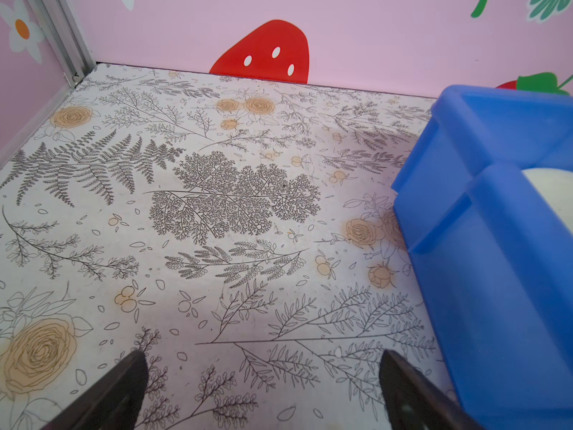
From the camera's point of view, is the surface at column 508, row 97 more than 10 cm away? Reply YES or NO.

YES

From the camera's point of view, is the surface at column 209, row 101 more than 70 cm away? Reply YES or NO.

NO

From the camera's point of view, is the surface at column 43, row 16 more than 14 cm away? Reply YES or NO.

YES

